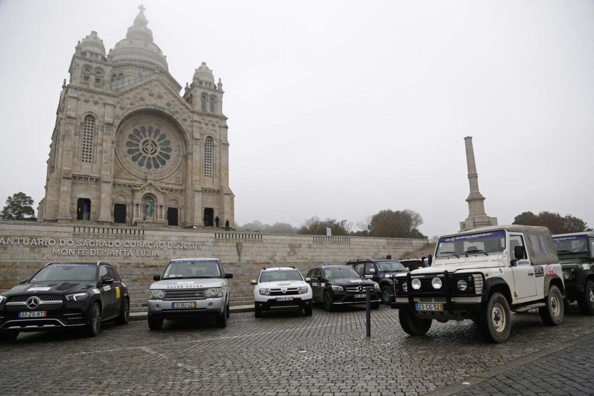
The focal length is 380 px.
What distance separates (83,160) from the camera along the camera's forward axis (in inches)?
1362

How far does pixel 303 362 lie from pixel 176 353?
95.2 inches

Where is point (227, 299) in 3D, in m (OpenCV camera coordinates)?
(-2.00, 2.91, 10.88)

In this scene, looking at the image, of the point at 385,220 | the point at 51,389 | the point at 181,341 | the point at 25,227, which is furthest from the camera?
the point at 385,220

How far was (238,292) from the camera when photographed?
682 inches

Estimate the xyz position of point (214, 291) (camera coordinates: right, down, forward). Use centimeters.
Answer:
(-206, 233, 941)

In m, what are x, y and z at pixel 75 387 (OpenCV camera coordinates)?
(-2.79, 2.38, 4.74)

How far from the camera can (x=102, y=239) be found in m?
23.0

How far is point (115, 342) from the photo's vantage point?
7.96 m

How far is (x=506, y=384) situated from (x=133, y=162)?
3911cm

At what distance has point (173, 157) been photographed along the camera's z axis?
132 feet

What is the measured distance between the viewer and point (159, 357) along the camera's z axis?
638 centimetres

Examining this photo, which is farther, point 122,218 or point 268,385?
point 122,218

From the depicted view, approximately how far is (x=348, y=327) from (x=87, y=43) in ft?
132

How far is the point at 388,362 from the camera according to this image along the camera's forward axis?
18.6 ft

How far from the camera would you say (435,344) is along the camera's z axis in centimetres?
680

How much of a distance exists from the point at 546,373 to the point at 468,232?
4012 millimetres

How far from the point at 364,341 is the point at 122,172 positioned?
1402 inches

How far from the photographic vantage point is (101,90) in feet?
118

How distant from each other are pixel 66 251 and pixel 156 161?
1902cm

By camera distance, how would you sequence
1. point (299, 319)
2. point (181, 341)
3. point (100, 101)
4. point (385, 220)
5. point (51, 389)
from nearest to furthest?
point (51, 389)
point (181, 341)
point (299, 319)
point (100, 101)
point (385, 220)

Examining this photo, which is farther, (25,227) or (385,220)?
(385,220)

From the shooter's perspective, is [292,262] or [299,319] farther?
[292,262]
